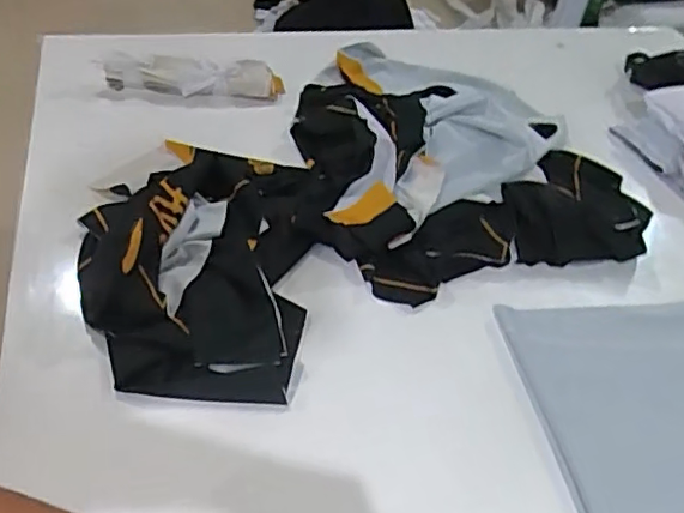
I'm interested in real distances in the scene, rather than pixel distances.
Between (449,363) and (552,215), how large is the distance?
10.63 inches

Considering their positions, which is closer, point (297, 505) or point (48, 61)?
point (297, 505)

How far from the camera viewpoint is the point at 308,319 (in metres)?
0.770

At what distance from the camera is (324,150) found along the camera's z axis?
0.948 metres

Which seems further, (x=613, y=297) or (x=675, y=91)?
(x=675, y=91)

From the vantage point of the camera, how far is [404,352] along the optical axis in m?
0.747

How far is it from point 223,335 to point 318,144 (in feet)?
1.124

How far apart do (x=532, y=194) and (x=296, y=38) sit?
22.48 inches

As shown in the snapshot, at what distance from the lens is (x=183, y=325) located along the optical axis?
728 millimetres

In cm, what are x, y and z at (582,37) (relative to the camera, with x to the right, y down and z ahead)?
(43.2, -39.3, 128.8)

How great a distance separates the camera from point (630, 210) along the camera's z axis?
0.954m

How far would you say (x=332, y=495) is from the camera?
63.5 centimetres

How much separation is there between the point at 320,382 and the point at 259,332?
83mm

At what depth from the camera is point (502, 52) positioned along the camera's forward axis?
1306 millimetres

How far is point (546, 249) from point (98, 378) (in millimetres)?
544

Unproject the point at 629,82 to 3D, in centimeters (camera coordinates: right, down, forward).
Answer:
(46.8, -28.4, 117.2)

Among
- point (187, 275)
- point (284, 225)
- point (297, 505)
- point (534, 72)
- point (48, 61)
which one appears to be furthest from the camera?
point (534, 72)

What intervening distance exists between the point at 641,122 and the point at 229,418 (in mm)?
817

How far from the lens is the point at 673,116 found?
1.062m

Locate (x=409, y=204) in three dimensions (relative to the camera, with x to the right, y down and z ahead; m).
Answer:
(0.081, -0.063, 0.854)

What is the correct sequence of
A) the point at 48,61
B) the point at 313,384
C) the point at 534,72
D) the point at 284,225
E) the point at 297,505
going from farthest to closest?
the point at 534,72 → the point at 48,61 → the point at 284,225 → the point at 313,384 → the point at 297,505

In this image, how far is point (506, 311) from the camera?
2.640 ft

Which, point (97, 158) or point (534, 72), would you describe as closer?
point (97, 158)
